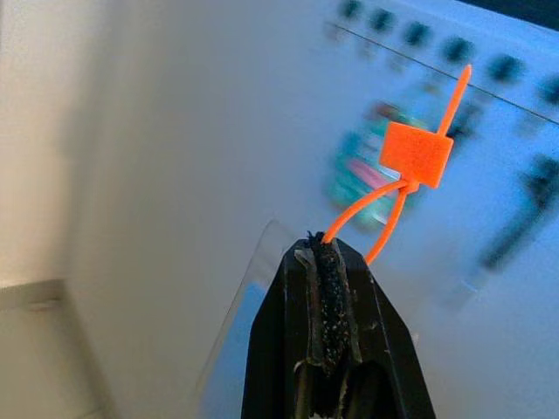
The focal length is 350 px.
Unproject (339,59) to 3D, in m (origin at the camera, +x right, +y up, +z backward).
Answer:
(0.059, 0.144, -0.350)

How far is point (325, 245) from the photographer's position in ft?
0.304

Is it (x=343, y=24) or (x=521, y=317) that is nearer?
(x=521, y=317)

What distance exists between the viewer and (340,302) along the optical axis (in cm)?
7.4

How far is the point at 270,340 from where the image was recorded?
71 millimetres

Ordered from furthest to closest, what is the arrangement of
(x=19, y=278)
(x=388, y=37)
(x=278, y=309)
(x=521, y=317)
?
(x=19, y=278) > (x=388, y=37) > (x=521, y=317) > (x=278, y=309)

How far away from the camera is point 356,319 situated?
7.1cm

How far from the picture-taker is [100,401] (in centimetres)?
75.6

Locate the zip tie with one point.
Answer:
(417,154)

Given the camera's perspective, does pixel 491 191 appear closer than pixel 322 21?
Yes

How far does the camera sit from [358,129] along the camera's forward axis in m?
0.337

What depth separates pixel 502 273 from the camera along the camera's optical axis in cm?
25.7

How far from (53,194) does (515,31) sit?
0.884 metres

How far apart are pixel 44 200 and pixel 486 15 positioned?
883 millimetres

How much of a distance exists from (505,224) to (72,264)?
893 millimetres

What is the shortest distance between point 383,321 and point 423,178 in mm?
50

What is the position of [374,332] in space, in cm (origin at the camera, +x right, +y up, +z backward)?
(1.9, -2.5, -7.0)

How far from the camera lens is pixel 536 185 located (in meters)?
0.244
